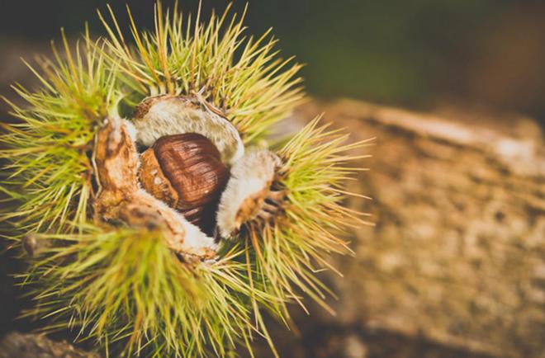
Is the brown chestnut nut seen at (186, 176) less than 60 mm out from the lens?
No
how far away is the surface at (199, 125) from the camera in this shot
Around 13.3 cm
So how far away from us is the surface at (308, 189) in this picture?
Around 12.6 cm
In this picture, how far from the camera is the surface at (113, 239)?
Around 10.8 cm
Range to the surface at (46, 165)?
Around 11.6 cm
